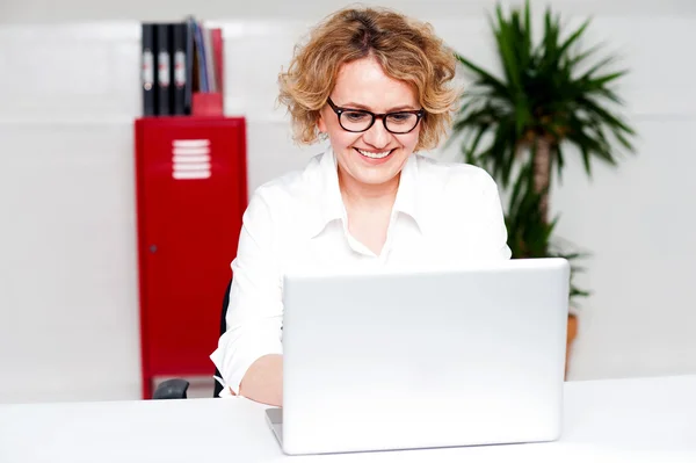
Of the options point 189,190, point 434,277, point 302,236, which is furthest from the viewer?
point 189,190

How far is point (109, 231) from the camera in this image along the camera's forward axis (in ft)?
13.7

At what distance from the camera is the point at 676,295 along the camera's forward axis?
439 cm

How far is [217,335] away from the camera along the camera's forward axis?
4055 mm

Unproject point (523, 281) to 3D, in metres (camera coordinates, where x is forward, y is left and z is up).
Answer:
(1.42, -0.25, -0.07)

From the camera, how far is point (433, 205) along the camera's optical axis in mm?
2230

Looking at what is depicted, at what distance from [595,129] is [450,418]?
9.58ft

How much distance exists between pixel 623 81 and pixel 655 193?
507mm

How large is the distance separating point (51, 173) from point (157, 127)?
1.91ft

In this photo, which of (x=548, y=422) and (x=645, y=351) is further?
(x=645, y=351)

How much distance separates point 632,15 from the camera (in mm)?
4238

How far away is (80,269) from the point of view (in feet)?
13.7

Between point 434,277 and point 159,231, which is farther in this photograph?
point 159,231

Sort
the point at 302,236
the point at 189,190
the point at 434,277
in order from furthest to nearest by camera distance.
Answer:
1. the point at 189,190
2. the point at 302,236
3. the point at 434,277

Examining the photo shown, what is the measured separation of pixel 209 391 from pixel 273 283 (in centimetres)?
242

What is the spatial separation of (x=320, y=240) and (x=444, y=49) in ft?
1.71

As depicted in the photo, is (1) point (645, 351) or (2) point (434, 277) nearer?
(2) point (434, 277)

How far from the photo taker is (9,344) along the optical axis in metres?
4.21

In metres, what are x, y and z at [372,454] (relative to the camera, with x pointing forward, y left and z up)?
(1.48, -0.04, -0.33)

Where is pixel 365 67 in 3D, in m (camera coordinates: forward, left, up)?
(2.05, -0.04, 0.34)

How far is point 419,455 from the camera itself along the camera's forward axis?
4.85 feet

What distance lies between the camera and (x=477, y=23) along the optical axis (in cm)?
417

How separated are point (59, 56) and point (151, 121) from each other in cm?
55
